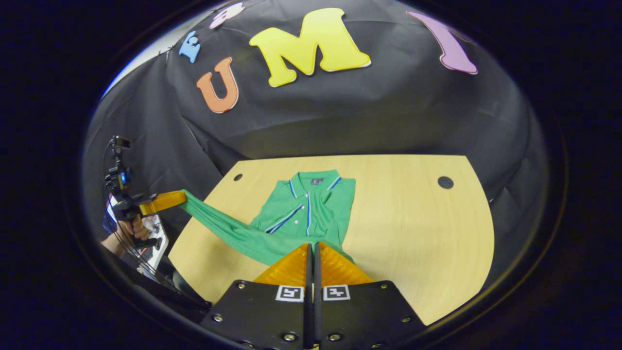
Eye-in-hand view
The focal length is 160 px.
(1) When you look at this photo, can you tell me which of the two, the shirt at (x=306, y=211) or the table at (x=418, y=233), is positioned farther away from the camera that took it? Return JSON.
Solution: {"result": "shirt"}
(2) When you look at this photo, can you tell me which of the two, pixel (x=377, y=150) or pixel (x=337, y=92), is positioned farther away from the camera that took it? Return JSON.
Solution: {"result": "pixel (x=377, y=150)"}
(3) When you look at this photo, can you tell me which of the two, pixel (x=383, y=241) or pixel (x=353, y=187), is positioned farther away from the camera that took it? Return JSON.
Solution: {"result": "pixel (x=353, y=187)"}
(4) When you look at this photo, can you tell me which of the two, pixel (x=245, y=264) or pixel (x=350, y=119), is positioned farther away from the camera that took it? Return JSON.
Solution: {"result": "pixel (x=350, y=119)"}
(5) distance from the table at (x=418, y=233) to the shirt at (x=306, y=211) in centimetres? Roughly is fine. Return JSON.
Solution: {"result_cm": 31}
